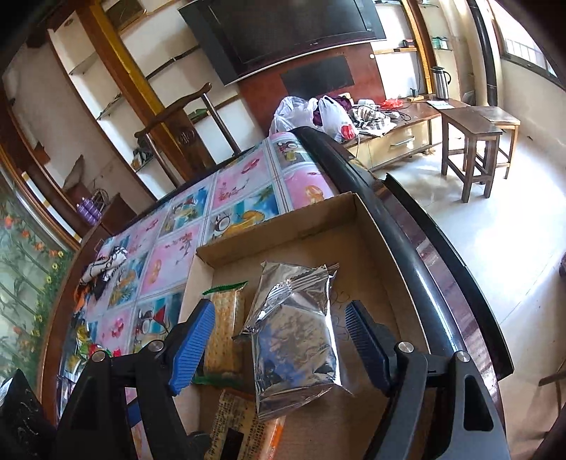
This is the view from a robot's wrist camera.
Comparing the spot at pixel (450, 304) and the spot at pixel (423, 164), the smaller distance from the camera belongs to the spot at pixel (450, 304).
The spot at pixel (368, 227) has a depth from the camera of 19.1 cm.
By my estimate, the spot at pixel (229, 190) is 41.7 cm from the camera.
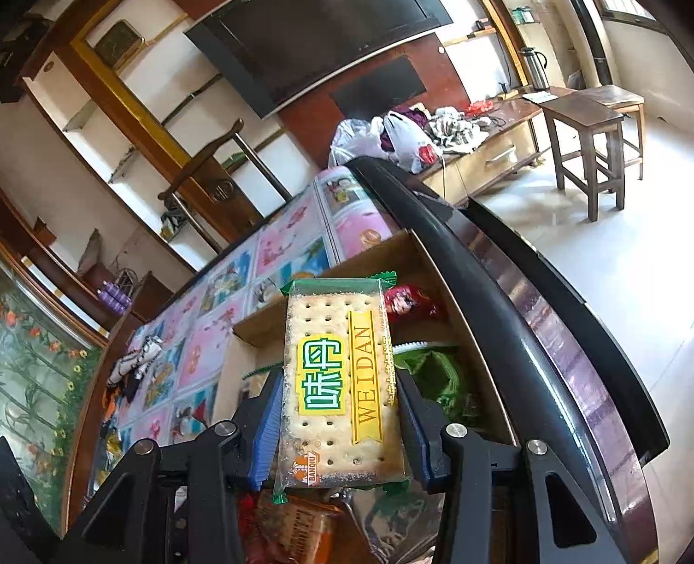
Comparing the spot at pixel (519, 250) and the spot at pixel (354, 338), the smaller distance from the camera belongs to the spot at pixel (354, 338).
The spot at pixel (483, 325) has a depth from the camera of 17.5 cm.
By my estimate, the spot at pixel (318, 331) is 12.2 cm from the camera.
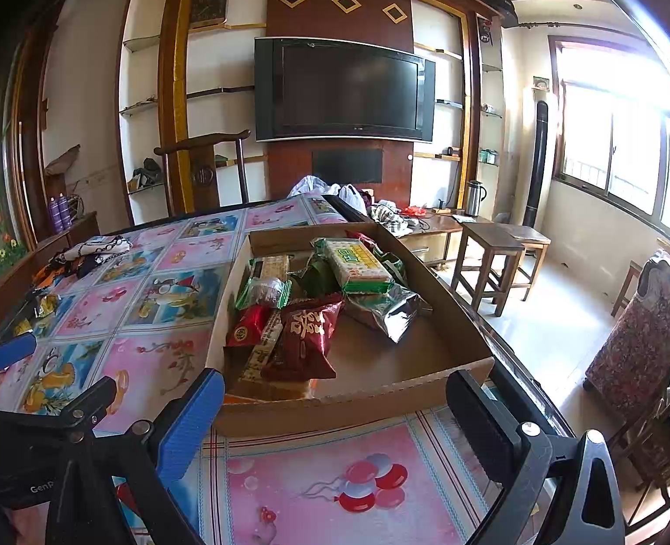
Comparing the spot at pixel (190, 398) and the spot at pixel (398, 92), the smaller distance from the camera belongs to the spot at pixel (190, 398).
The spot at pixel (147, 106) has a depth from the camera of 108.5 cm.
By my estimate, the spot at pixel (299, 200) is 65.2 cm from the camera.
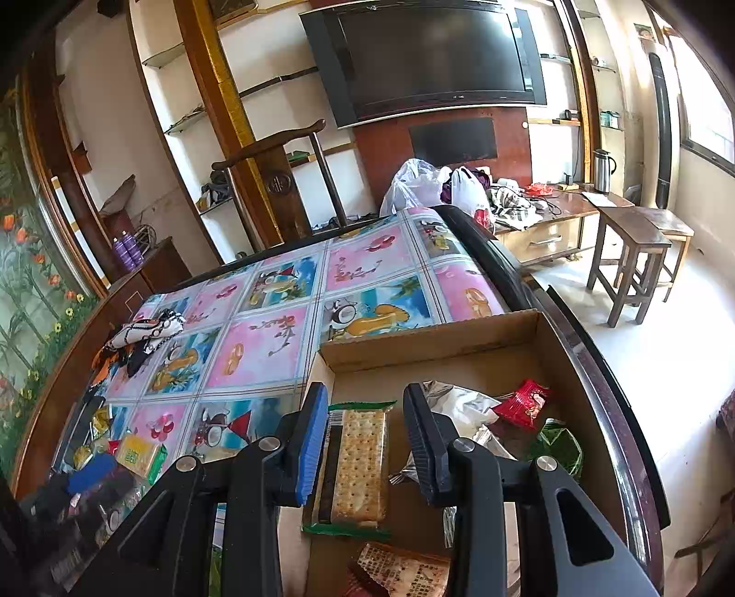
Comparing the spot at pixel (490, 250) and the spot at pixel (189, 198), the smaller distance from the camera belongs to the spot at pixel (490, 250).
The spot at pixel (321, 309) has a depth from the camera of 36.6 cm.
By my estimate, the spot at pixel (466, 281) is 31.5 cm from the camera.
